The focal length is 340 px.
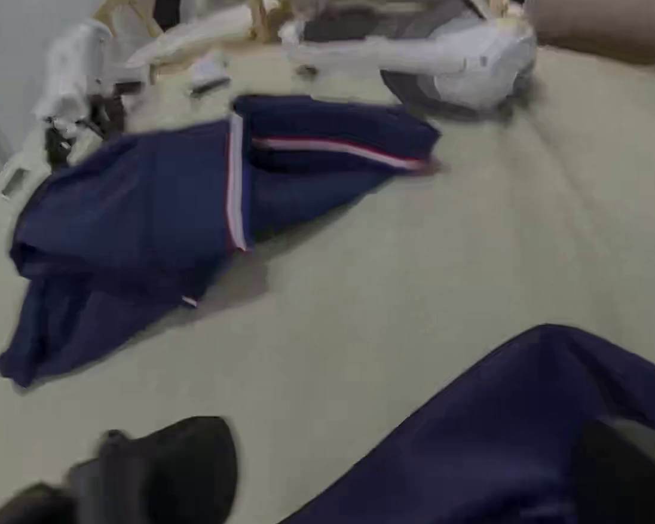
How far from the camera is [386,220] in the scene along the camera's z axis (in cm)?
21.2

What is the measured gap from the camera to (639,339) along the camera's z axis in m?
0.127

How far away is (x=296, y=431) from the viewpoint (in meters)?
0.150

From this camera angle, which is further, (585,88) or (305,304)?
(585,88)

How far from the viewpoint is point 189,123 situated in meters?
0.389

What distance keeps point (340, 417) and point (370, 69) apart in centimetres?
29.7

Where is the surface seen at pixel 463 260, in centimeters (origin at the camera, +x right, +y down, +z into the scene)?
(7.7, -0.1, 18.2)

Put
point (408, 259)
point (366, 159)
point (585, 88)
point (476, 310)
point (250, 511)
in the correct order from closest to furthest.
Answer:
point (250, 511)
point (476, 310)
point (408, 259)
point (366, 159)
point (585, 88)

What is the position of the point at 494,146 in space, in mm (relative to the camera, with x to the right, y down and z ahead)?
(129, -94, 237)

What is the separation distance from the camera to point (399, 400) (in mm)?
147

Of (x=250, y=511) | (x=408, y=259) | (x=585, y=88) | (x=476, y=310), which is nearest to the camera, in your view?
(x=250, y=511)

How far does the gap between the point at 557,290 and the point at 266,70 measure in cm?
45.2

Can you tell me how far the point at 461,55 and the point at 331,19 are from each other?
18.9cm

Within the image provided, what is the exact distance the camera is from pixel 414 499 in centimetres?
11.4

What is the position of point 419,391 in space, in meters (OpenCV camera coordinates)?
(0.041, 0.061, 0.148)

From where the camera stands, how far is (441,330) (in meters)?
0.162

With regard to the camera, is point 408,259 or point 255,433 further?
point 408,259

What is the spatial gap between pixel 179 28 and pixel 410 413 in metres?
1.379

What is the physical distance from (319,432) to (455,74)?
0.280 m

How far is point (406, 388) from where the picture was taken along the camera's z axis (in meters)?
0.150

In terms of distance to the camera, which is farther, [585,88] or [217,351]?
[585,88]

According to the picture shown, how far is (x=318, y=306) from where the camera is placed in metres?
0.186

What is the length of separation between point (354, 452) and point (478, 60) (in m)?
0.290
